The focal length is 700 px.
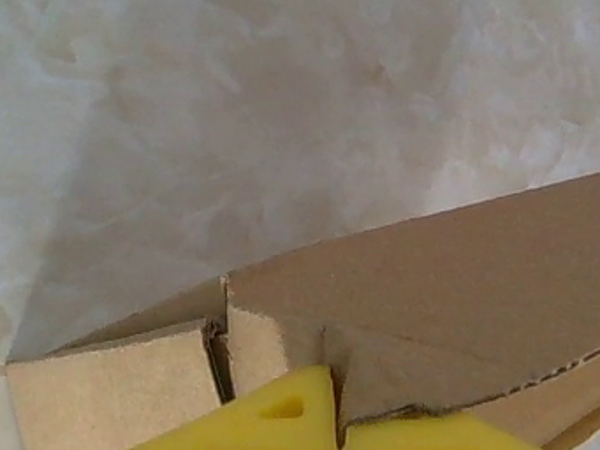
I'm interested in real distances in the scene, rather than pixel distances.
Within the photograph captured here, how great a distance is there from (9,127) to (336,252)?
6.29 inches

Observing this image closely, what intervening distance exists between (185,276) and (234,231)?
2.9 cm

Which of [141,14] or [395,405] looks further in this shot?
[141,14]

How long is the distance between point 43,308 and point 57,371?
52 mm

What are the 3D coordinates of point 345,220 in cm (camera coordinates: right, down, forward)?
(2.1, -0.2, 32.1)

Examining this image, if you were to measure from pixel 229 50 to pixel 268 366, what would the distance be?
207 millimetres

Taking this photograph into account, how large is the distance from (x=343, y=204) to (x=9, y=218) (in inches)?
5.68

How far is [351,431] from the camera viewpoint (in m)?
0.076

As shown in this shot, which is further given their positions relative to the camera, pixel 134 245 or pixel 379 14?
pixel 379 14

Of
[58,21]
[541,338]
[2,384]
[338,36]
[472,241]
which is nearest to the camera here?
[541,338]

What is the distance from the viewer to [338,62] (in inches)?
12.93

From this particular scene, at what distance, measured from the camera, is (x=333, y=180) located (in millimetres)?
319

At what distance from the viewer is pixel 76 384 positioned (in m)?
0.189

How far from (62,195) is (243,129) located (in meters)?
0.081

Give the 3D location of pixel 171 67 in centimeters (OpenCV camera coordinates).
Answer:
(-5.2, -6.4, 27.8)

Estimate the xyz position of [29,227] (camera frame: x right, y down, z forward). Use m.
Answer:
(-0.093, 0.001, 0.243)

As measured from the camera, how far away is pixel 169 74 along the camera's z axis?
0.278m

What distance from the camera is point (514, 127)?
399 millimetres

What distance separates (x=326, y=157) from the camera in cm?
31.8

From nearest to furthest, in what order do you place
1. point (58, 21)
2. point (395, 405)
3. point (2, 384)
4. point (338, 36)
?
point (395, 405) → point (2, 384) → point (58, 21) → point (338, 36)

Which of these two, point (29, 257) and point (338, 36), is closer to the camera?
point (29, 257)

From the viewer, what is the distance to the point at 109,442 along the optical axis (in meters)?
0.183

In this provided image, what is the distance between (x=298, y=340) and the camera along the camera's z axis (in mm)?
107
